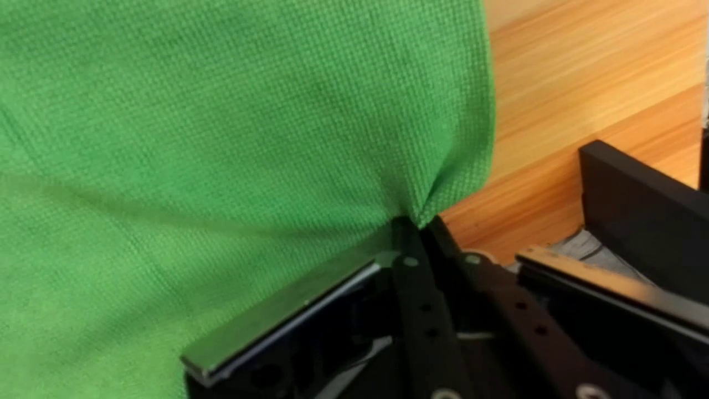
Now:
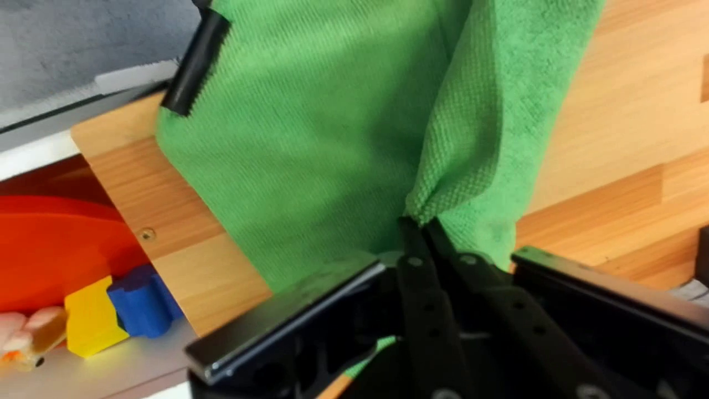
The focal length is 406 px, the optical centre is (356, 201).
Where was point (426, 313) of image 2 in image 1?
on the gripper
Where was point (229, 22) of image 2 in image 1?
out of view
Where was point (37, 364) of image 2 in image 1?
out of view
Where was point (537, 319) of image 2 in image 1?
on the gripper
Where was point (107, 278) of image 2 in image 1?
out of view
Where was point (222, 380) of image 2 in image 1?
on the gripper
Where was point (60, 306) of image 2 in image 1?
out of view
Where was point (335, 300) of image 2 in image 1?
on the gripper
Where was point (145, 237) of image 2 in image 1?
out of view
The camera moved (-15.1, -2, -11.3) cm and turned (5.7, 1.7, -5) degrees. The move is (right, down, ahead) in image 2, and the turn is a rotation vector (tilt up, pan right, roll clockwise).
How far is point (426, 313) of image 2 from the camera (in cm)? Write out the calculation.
Match in image 1: it moves with the camera, so can't triangulate
Estimated depth ≈ 9.5 cm
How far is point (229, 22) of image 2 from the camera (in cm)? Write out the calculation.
Match in image 1: out of view, so can't triangulate
Estimated depth ≈ 18.1 cm
